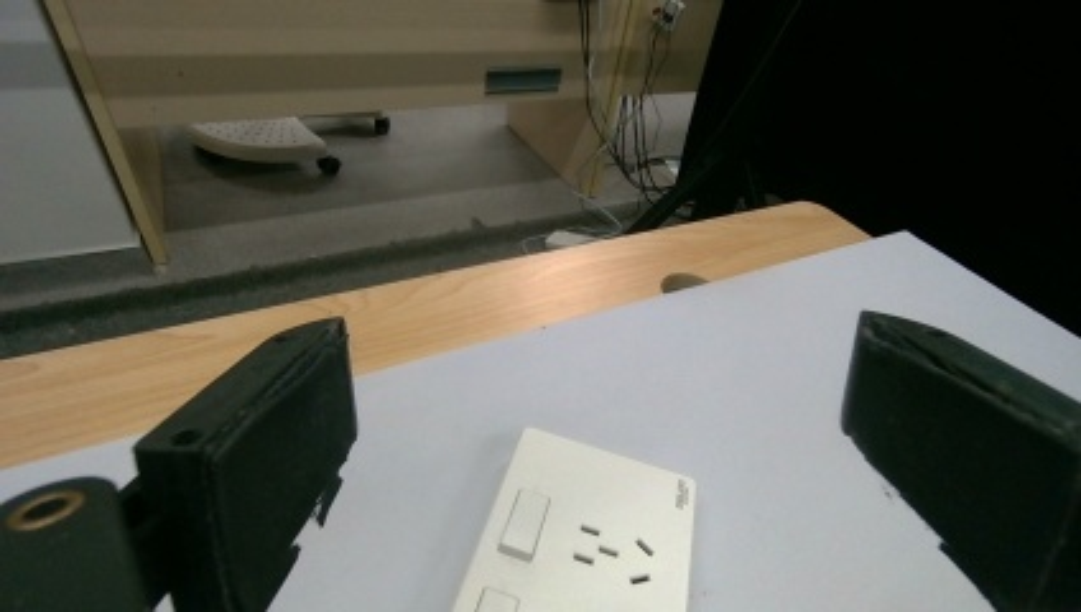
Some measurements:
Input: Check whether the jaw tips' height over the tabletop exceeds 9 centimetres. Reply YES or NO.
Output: YES
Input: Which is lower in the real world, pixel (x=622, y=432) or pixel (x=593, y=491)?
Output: pixel (x=622, y=432)
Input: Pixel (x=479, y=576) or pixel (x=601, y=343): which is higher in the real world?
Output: pixel (x=479, y=576)
